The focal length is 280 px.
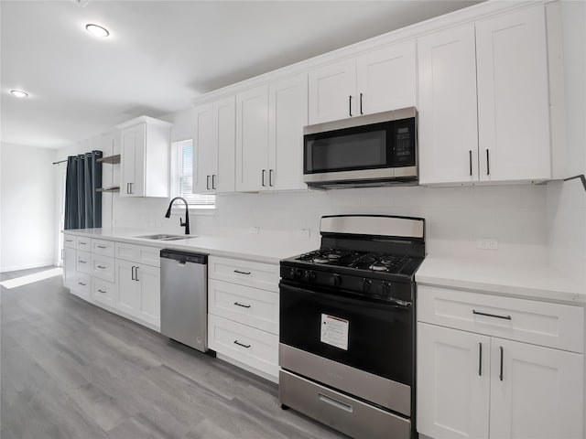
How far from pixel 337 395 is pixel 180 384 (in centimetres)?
118

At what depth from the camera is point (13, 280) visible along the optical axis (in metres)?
4.95

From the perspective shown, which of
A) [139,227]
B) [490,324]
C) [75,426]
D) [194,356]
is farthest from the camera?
[139,227]

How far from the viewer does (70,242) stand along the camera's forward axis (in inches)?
157

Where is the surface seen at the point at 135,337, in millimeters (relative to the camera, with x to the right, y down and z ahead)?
(-1570, 1178, 2742)

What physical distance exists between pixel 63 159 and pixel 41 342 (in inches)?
199

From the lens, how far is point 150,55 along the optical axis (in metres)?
2.38

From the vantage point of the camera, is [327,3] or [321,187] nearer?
[327,3]

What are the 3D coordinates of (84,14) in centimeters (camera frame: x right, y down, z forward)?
(-142, -140, 188)

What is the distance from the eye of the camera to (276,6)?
1.80 m

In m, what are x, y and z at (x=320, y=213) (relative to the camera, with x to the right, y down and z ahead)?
(0.25, -0.05, 2.47)

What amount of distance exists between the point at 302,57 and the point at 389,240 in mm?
1735

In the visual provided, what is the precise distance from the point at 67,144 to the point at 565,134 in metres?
7.61

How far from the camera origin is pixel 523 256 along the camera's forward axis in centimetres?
174

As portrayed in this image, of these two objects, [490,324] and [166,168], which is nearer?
[490,324]

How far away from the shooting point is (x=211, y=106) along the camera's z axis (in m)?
2.82

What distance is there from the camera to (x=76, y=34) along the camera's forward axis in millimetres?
2100

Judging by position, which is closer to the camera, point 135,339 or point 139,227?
point 135,339

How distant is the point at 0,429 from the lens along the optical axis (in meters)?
1.60

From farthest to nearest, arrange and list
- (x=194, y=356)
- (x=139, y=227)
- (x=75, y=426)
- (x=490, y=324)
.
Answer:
1. (x=139, y=227)
2. (x=194, y=356)
3. (x=75, y=426)
4. (x=490, y=324)

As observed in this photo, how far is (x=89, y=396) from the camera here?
1.88 m

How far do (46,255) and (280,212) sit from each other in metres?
6.51

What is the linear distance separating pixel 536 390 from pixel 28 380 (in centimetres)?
318
